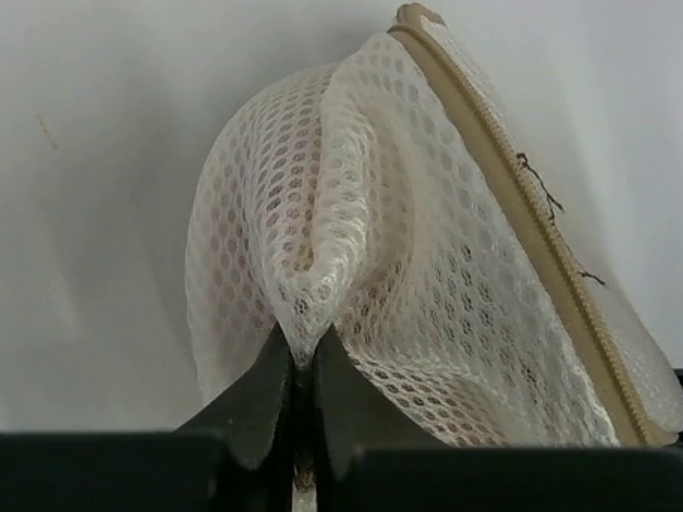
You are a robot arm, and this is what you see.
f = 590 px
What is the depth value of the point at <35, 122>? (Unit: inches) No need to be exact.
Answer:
6
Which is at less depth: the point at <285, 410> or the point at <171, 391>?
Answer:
point at <285, 410>
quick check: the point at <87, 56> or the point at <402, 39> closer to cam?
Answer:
point at <402, 39>
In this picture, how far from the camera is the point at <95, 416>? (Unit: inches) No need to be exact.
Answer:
7
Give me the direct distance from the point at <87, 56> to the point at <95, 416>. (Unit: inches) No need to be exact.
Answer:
4
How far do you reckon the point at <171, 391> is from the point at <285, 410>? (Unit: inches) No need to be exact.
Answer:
4
